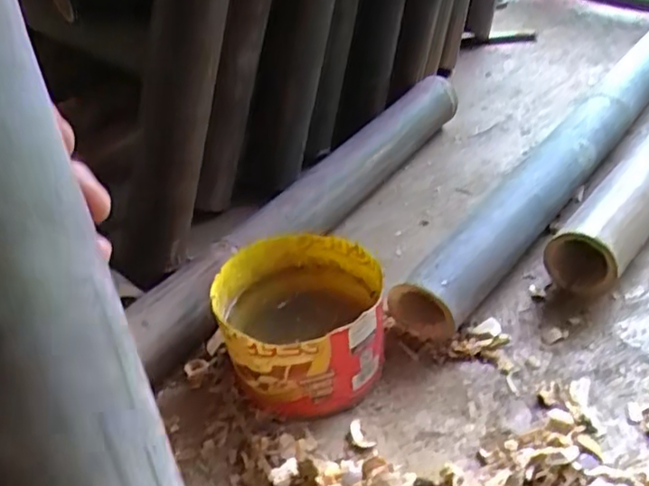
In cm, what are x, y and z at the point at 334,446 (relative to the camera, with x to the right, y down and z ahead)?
(0.9, 17.3, 55.1)

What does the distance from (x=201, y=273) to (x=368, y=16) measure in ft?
1.172

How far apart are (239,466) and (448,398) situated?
0.191m

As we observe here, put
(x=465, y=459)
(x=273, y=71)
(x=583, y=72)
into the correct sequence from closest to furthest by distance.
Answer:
1. (x=465, y=459)
2. (x=273, y=71)
3. (x=583, y=72)

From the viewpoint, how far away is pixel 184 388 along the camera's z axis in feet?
2.055

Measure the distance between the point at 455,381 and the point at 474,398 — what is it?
24 mm

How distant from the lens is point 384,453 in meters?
0.543

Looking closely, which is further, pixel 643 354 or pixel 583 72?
pixel 583 72

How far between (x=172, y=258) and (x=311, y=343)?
11.44 inches

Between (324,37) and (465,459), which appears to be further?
(324,37)

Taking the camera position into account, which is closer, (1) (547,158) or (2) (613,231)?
(2) (613,231)

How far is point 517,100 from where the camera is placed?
0.892 m

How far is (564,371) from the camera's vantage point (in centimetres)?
57.8

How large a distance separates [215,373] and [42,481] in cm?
45.5

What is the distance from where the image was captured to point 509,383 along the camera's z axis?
1.896ft

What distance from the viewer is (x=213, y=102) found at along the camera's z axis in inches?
25.84

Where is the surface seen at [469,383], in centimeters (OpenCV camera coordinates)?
(13.0, 12.6, 58.2)

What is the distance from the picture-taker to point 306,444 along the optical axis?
21.78 inches

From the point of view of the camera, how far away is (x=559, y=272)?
63.2 cm

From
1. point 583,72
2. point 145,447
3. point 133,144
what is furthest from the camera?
point 583,72

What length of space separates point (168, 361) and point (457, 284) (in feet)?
0.949

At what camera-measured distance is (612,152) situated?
31.06 inches

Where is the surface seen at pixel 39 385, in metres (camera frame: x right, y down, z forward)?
(-0.079, 0.040, 0.180)
